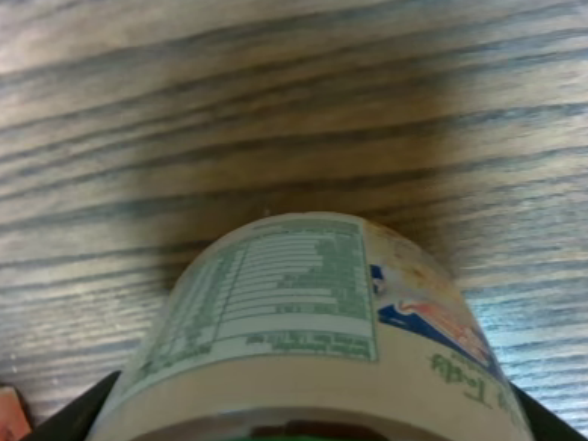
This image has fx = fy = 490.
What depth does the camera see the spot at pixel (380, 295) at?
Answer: 7.9 centimetres
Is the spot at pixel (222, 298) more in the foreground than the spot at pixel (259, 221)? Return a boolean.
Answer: True
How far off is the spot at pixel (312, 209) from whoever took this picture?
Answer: 10.3 centimetres
